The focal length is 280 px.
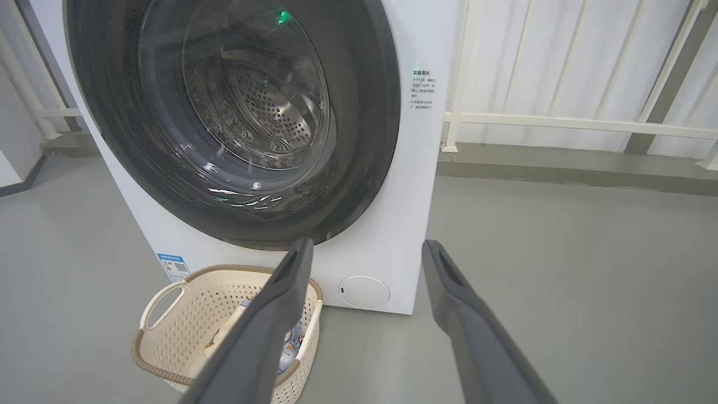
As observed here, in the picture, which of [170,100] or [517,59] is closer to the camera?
[170,100]

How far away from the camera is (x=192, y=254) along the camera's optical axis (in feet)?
1.89

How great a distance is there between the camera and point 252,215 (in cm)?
44.8

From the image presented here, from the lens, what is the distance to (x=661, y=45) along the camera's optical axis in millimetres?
940

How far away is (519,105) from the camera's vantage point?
112.0cm

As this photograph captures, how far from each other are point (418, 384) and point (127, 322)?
0.62 metres

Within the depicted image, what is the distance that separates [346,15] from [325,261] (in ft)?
1.30

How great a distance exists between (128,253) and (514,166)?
136.0cm

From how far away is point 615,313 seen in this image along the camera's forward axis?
587 mm

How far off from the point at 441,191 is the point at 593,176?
2.028 ft

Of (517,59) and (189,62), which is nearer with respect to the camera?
(189,62)

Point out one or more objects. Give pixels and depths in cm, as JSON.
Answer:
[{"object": "door", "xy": [365, 113], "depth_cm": 33.8}, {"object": "white railing", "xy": [561, 121], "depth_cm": 107.6}]

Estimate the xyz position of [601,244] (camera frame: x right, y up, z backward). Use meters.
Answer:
(0.706, -0.127, -0.784)

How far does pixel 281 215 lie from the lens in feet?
1.44

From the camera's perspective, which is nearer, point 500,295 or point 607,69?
point 500,295

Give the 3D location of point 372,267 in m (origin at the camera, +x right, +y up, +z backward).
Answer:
(0.028, -0.125, -0.522)

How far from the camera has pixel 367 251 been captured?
502 millimetres

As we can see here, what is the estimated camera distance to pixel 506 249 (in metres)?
0.78
